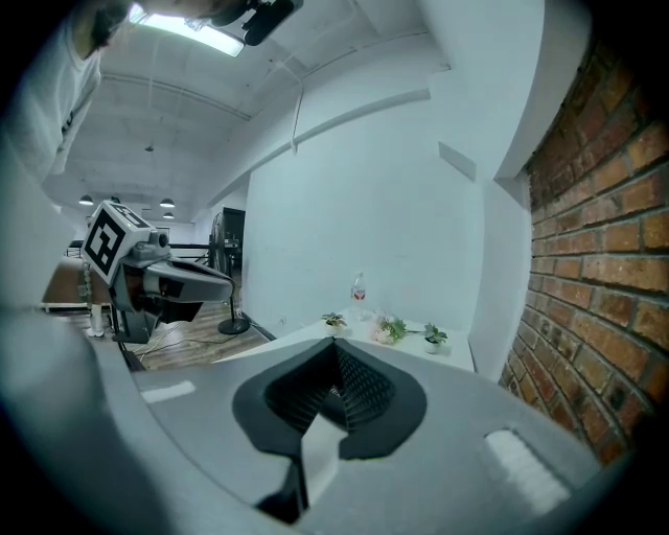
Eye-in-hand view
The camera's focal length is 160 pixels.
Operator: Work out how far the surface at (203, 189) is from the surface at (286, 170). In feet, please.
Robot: 14.1
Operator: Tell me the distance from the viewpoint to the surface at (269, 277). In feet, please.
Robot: 5.1
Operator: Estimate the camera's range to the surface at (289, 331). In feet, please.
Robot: 4.5
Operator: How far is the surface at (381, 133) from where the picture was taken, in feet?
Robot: 2.8
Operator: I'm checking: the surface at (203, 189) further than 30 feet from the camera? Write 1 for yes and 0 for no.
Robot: 0
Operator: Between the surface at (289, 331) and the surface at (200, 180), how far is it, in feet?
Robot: 16.9
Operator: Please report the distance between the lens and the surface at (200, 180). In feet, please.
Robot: 11.4
